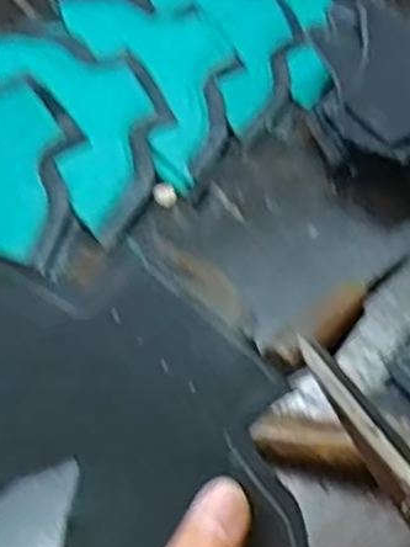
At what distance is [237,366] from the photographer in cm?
27.9

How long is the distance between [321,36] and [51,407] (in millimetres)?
344

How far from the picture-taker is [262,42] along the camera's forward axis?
23.16 inches

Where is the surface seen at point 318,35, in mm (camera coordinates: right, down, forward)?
(69, -143, 545)

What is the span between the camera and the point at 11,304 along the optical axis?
0.283 meters

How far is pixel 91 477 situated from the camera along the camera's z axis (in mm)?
279

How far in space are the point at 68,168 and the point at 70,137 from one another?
0.074ft

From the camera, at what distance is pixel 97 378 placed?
0.282 m

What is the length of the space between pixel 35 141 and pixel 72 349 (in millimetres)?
272

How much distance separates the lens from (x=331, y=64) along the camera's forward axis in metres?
0.530

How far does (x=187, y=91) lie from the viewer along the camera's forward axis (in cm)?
55.9

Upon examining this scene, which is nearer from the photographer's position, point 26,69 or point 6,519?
point 6,519

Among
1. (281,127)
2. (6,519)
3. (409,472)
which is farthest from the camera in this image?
(281,127)

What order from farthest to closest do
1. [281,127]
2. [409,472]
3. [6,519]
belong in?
[281,127], [6,519], [409,472]

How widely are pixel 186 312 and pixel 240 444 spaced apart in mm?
46

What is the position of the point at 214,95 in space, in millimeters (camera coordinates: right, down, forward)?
(7, -110, 563)

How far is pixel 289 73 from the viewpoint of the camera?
22.67 inches

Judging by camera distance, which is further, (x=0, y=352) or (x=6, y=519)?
(x=6, y=519)

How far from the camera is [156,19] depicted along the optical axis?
0.605 meters

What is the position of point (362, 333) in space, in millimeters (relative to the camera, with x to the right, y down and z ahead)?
(84, 32, 462)

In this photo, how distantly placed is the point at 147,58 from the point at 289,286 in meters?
0.191

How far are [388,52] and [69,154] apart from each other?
199mm
